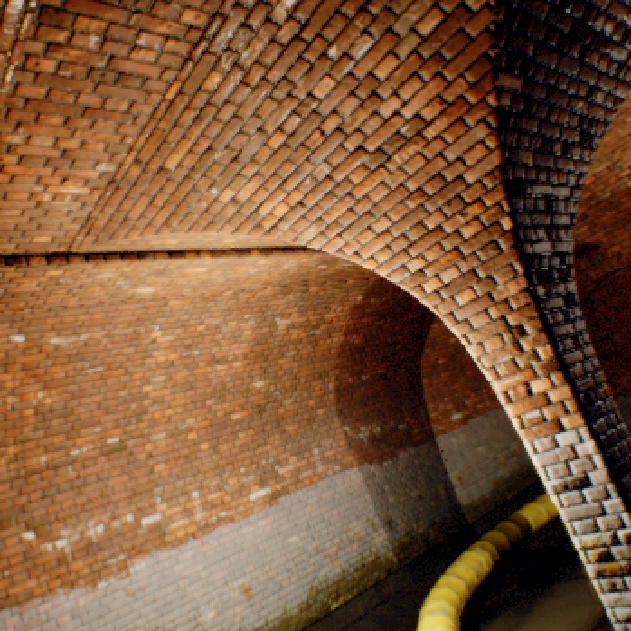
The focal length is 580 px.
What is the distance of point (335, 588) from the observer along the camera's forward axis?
7.96m

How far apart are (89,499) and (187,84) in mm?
4860

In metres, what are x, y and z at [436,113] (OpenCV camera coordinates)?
(0.68, -1.16, 3.45)

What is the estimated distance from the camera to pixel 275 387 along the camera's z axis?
27.3ft

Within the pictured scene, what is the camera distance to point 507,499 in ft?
37.0

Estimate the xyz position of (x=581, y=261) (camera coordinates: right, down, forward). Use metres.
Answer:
(5.71, -1.14, 13.15)

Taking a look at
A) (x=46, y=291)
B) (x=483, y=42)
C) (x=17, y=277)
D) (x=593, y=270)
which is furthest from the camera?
(x=593, y=270)

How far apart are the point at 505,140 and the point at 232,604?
6.08 metres

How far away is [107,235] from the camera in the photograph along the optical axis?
14.5 ft

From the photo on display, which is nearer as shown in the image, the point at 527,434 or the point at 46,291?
the point at 527,434

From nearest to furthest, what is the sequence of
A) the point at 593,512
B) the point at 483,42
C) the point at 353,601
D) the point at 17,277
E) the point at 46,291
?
the point at 483,42, the point at 593,512, the point at 17,277, the point at 46,291, the point at 353,601

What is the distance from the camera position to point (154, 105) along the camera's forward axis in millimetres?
3349

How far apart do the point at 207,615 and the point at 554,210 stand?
5.76 metres

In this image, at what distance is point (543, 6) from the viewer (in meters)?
3.28

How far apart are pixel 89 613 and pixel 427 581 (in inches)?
199

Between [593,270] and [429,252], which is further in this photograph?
[593,270]

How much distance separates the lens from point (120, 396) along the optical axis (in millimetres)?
6500

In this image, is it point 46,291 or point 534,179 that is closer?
point 534,179

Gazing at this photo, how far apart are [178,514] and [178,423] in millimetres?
1104

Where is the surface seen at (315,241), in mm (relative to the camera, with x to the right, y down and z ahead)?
(-18, -541, 4336)

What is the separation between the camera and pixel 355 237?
4206mm

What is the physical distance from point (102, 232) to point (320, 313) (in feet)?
14.6

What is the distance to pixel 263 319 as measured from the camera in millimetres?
7617
